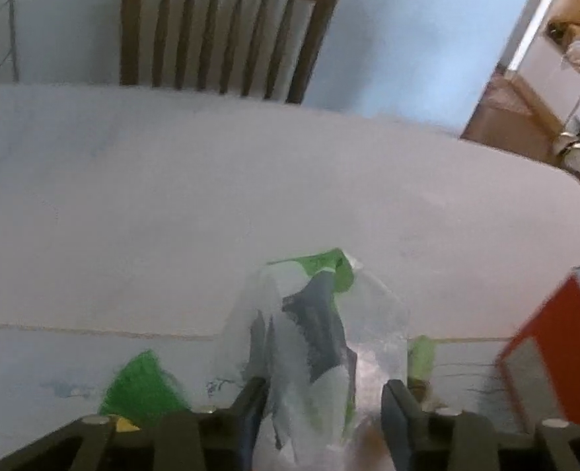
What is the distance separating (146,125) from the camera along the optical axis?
47.0 cm

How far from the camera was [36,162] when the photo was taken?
15.92 inches

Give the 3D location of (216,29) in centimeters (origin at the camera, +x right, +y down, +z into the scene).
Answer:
(-17.1, -46.3, 103.4)

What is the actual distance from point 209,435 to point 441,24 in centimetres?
129.1

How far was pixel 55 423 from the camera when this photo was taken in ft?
0.844

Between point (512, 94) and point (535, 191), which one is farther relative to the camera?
point (512, 94)

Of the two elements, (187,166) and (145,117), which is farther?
(145,117)

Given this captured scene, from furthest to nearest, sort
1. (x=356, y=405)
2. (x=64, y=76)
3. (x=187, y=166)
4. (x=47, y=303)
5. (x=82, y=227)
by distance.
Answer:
(x=64, y=76)
(x=187, y=166)
(x=82, y=227)
(x=47, y=303)
(x=356, y=405)

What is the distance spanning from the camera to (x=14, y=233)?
34.6 centimetres

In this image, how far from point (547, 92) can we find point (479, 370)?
2.806 m

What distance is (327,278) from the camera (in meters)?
0.161

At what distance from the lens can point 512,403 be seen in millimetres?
333

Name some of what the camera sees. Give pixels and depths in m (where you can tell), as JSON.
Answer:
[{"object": "red box", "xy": [559, 373], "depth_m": 0.287}, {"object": "clear plastic bag", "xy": [321, 347]}, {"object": "white table", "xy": [76, 195], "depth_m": 0.389}, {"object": "wooden chair", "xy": [228, 23], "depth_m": 1.030}]

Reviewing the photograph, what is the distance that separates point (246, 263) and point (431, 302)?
0.501ft

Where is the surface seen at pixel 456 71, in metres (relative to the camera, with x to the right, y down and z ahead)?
(0.459, -0.469, 1.279)

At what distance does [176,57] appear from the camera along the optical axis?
3.460 ft

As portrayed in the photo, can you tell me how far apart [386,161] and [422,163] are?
1.83 inches

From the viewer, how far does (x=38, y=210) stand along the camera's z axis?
1.208 ft
